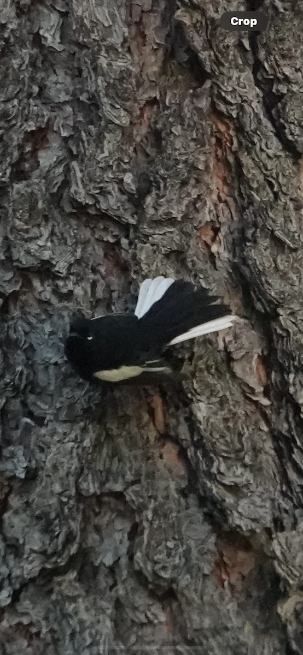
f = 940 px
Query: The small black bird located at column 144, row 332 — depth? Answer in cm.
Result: Looks like 69.2 cm.
